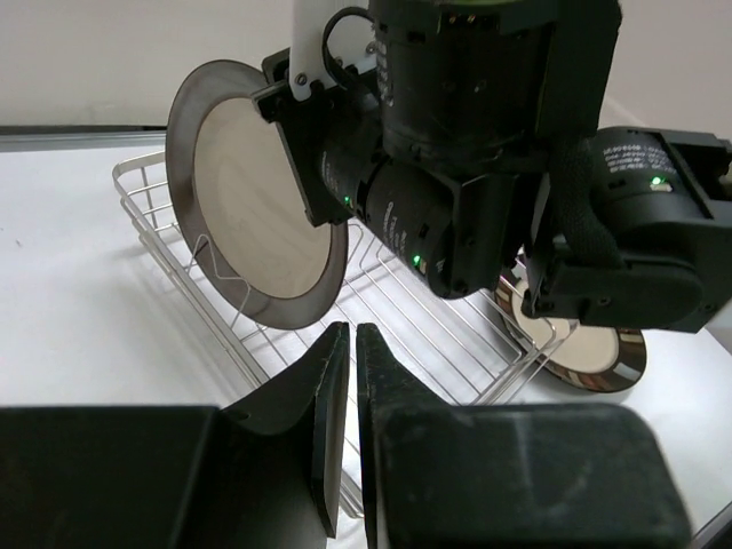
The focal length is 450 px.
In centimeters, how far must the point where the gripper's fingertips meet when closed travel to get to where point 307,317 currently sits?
21.3

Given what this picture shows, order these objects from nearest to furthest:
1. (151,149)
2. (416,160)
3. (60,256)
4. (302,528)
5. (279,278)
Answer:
(302,528) < (416,160) < (279,278) < (60,256) < (151,149)

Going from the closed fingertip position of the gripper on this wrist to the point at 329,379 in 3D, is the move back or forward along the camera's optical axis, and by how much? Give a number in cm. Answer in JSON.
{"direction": "back", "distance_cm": 4.7}

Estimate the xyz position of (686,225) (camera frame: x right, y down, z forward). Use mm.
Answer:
(111, -19, 154)

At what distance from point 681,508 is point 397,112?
0.140 metres

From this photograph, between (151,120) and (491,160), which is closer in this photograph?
(491,160)

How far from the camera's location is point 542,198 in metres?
0.168

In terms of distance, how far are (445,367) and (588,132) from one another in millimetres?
387

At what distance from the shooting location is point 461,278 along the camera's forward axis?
0.189 m

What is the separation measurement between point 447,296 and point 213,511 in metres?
0.163

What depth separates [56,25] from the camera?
50.1 cm

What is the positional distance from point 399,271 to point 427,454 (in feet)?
1.827

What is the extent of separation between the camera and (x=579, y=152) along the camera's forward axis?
15.1 cm

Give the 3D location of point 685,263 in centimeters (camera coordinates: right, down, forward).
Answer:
(11.5, -0.6, 16.1)

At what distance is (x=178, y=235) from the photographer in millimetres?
522

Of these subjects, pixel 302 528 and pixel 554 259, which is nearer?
pixel 302 528

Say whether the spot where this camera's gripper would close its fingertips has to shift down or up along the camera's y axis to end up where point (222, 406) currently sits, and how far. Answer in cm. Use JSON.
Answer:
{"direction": "down", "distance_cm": 10.0}

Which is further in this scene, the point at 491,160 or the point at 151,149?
the point at 151,149

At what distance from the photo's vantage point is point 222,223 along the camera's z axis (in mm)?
404

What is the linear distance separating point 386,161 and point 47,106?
57.7cm

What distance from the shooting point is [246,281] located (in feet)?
1.327

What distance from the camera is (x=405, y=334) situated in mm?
523

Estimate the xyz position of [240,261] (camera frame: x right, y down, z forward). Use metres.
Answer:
(-0.116, -0.018, 0.402)

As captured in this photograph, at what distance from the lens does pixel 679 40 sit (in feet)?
2.298

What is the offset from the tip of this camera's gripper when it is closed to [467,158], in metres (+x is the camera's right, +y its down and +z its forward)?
(0.039, -0.057, 0.000)

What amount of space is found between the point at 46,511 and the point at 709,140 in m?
0.243

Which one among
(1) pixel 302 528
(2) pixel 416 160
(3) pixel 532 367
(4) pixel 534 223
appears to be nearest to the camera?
(1) pixel 302 528
